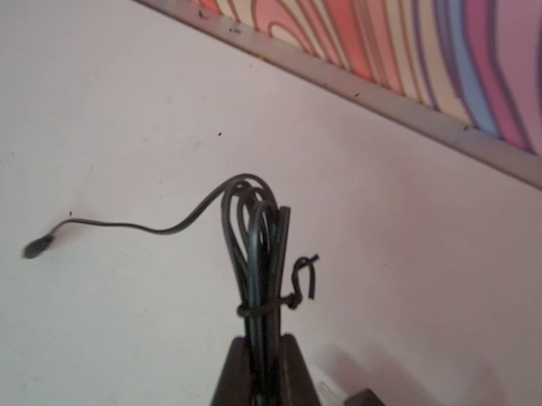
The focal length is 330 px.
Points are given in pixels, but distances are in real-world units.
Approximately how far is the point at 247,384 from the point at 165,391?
119 mm

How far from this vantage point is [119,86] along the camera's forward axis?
0.763ft

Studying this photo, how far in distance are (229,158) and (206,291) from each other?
3.07 inches

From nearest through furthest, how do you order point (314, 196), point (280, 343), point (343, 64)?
point (280, 343)
point (314, 196)
point (343, 64)

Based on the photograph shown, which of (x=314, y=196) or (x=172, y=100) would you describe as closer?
(x=314, y=196)

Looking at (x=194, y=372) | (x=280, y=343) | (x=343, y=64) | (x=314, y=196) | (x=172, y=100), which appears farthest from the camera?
(x=343, y=64)

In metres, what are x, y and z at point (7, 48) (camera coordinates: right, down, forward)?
(-0.211, -0.117, 0.246)

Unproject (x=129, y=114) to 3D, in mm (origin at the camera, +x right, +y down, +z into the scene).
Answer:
(-100, -59, 225)

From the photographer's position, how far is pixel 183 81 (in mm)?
233

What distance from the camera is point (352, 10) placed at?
0.21 metres

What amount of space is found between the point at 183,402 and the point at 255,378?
10.9 cm

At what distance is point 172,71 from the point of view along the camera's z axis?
23.6 centimetres

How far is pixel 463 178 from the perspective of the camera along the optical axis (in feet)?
0.68

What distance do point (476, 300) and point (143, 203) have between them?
0.20 m

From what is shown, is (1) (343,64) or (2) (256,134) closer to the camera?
(2) (256,134)

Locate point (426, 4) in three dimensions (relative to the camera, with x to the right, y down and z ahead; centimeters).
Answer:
(9.2, -11.0, 18.8)

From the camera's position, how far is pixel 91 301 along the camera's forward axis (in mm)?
188

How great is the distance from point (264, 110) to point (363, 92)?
0.08 m

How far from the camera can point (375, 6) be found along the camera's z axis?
0.668 ft

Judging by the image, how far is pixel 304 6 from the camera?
228mm

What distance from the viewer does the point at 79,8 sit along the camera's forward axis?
258 mm
